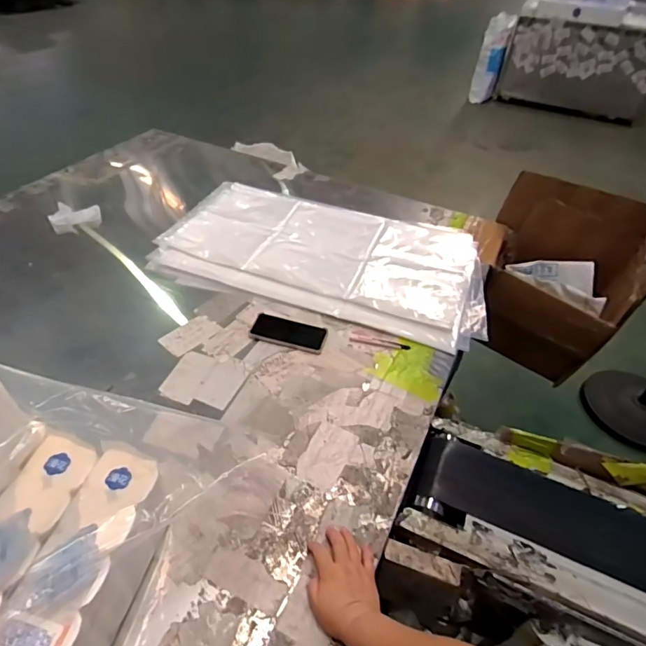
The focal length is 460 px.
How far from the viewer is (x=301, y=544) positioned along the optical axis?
689mm

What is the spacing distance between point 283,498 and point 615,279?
1131 millimetres

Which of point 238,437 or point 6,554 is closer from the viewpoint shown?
point 6,554

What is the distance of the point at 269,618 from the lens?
0.61 meters

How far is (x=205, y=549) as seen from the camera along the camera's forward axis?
2.188 ft

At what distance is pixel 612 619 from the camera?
66.0 cm

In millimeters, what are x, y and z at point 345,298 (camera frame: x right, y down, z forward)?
(51, -57, 1101)

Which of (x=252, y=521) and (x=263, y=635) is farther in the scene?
(x=252, y=521)

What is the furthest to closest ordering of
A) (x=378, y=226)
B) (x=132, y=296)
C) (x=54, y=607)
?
(x=378, y=226) > (x=132, y=296) > (x=54, y=607)

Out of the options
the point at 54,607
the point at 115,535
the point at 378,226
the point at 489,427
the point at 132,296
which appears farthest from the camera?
the point at 489,427

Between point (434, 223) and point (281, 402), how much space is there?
33.49 inches

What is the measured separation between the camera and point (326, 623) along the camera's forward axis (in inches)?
23.30

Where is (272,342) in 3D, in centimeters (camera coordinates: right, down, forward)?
(-11.1, 4.2, 99.2)

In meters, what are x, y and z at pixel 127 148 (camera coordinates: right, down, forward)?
(-0.709, -0.627, 1.626)

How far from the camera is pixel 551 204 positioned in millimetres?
1354

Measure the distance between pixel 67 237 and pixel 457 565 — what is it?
123.9 centimetres

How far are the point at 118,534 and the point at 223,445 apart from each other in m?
0.26

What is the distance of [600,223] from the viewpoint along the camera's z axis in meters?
1.30

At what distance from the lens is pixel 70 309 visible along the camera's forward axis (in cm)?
106.7

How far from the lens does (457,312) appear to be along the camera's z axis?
3.640 feet

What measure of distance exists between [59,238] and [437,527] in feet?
3.90

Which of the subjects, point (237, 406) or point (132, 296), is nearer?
point (237, 406)

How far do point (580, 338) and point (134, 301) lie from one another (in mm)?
1199
